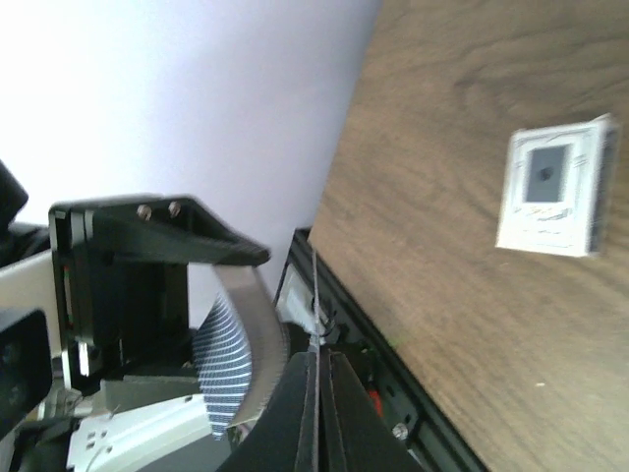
Query: What is the distance between the camera and the small white box at pixel (552, 187) (millimeters)?
Result: Approximately 267 mm.
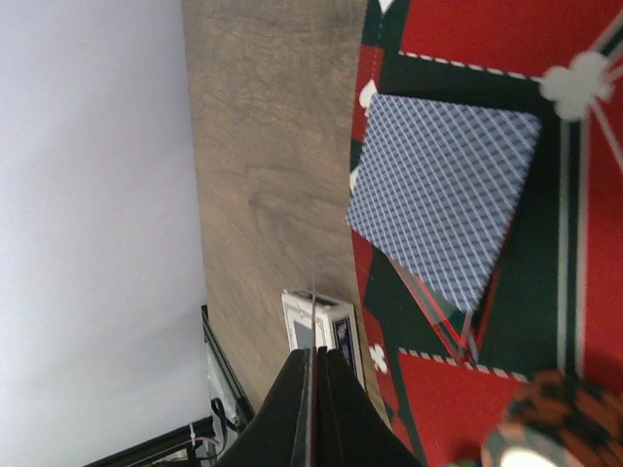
Query: What is the distance between the camera and the single card at pixel (313, 287) (millimeters)?
Result: Approximately 261 mm.
